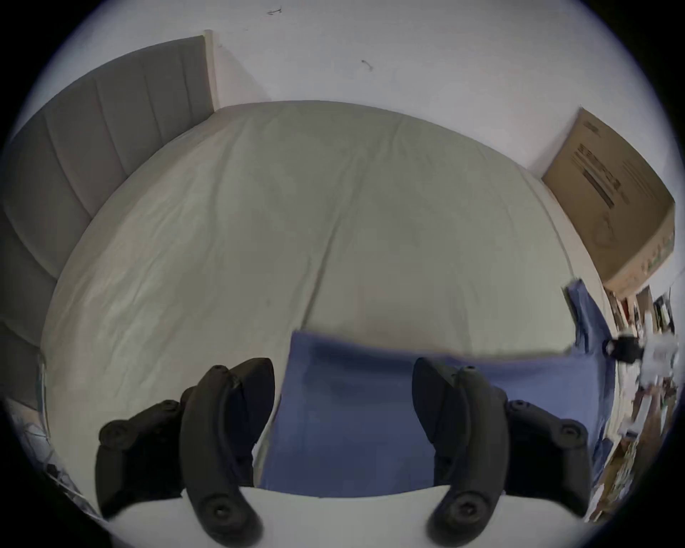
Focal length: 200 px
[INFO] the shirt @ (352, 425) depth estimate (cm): 11.9
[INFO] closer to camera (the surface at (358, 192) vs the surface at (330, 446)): surface at (330, 446)
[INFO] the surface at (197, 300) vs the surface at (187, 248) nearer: surface at (197, 300)
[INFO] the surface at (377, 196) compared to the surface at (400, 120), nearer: surface at (377, 196)
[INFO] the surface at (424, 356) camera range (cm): 15.2
